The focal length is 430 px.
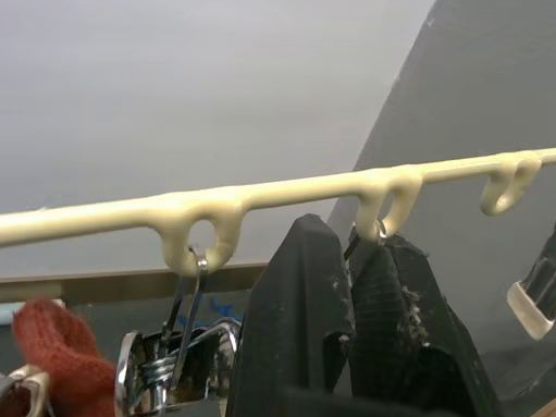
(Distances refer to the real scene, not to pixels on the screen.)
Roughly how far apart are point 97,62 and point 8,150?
15.8 centimetres

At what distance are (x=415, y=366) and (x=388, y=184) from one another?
3.4cm

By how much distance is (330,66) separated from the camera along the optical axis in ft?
1.94

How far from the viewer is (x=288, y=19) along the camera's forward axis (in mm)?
527

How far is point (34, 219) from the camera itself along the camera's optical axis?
69 mm

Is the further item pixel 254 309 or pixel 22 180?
pixel 22 180

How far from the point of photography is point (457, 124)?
584 mm

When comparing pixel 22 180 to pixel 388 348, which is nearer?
pixel 388 348

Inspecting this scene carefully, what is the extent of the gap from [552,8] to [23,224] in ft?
1.82

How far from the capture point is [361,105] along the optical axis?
0.66m

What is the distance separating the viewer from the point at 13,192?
1.875ft

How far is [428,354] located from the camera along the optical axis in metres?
0.06

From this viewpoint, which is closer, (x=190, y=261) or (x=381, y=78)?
(x=190, y=261)

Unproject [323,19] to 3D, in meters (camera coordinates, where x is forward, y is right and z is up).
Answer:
(0.541, 0.058, 0.239)

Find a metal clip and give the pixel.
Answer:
(180, 333)

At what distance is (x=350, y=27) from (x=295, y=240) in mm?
547

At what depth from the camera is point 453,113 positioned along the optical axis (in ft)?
1.92

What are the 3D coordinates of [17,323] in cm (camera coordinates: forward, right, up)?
(16.7, -9.8, -4.4)

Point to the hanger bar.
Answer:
(283,196)
